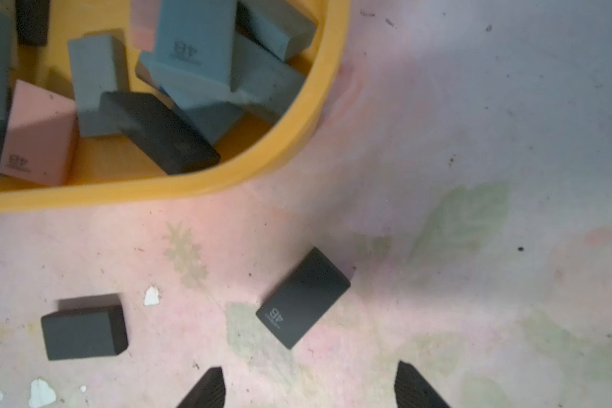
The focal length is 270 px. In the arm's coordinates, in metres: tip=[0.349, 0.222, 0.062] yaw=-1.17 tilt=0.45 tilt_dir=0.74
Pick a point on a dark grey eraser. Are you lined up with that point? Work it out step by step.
Dark grey eraser: pixel (314, 286)
Spot straight below the gripper: (317, 328)
Error right in the picture ≈ -0.002 m
Error up in the picture ≈ 0.019 m
Picture right, in the arm's axes = (cos(yaw), sin(yaw)) = (cos(-1.17), sin(-1.17)) = (0.390, -0.921)
Picture up, in the arm's axes = (-sin(yaw), cos(yaw)) = (0.921, 0.390)
Move = error right * picture right + error up * picture up = -0.002 * (0.390, -0.921) + 0.019 * (0.921, 0.390) = (0.017, 0.009) m
Goal = tip + move = (0.349, 0.222) + (0.017, 0.009) = (0.366, 0.231) m
Distance to move = sqrt(0.017^2 + 0.009^2) = 0.019 m
Lined up (within 0.02 m)? 0.019 < 0.02, so yes
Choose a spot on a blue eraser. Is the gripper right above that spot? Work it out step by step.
Blue eraser: pixel (196, 19)
Spot straight below the gripper: (317, 328)
Error right in the picture ≈ -0.038 m
Error up in the picture ≈ 0.115 m
Picture right, in the arm's axes = (cos(yaw), sin(yaw)) = (cos(-1.17), sin(-1.17)) = (0.390, -0.921)
Picture up, in the arm's axes = (-sin(yaw), cos(yaw)) = (0.921, 0.390)
Move = error right * picture right + error up * picture up = -0.038 * (0.390, -0.921) + 0.115 * (0.921, 0.390) = (0.091, 0.080) m
Goal = tip + move = (0.349, 0.222) + (0.091, 0.080) = (0.440, 0.302) m
Distance to move = sqrt(0.091^2 + 0.080^2) = 0.121 m
Lined up (within 0.02 m)? 0.121 >= 0.02, so no
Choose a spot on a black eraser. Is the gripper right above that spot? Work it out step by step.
Black eraser: pixel (169, 141)
Spot straight below the gripper: (317, 328)
Error right in the picture ≈ -0.059 m
Error up in the picture ≈ 0.081 m
Picture right, in the arm's axes = (cos(yaw), sin(yaw)) = (cos(-1.17), sin(-1.17)) = (0.390, -0.921)
Picture up, in the arm's axes = (-sin(yaw), cos(yaw)) = (0.921, 0.390)
Move = error right * picture right + error up * picture up = -0.059 * (0.390, -0.921) + 0.081 * (0.921, 0.390) = (0.052, 0.086) m
Goal = tip + move = (0.349, 0.222) + (0.052, 0.086) = (0.401, 0.308) m
Distance to move = sqrt(0.052^2 + 0.086^2) = 0.100 m
Lined up (within 0.02 m)? 0.100 >= 0.02, so no
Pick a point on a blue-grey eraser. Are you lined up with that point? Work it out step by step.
Blue-grey eraser: pixel (97, 53)
Spot straight below the gripper: (317, 328)
Error right in the picture ≈ -0.109 m
Error up in the picture ≈ 0.125 m
Picture right, in the arm's axes = (cos(yaw), sin(yaw)) = (cos(-1.17), sin(-1.17)) = (0.390, -0.921)
Picture up, in the arm's axes = (-sin(yaw), cos(yaw)) = (0.921, 0.390)
Move = error right * picture right + error up * picture up = -0.109 * (0.390, -0.921) + 0.125 * (0.921, 0.390) = (0.073, 0.149) m
Goal = tip + move = (0.349, 0.222) + (0.073, 0.149) = (0.422, 0.371) m
Distance to move = sqrt(0.073^2 + 0.149^2) = 0.166 m
Lined up (within 0.02 m)? 0.166 >= 0.02, so no
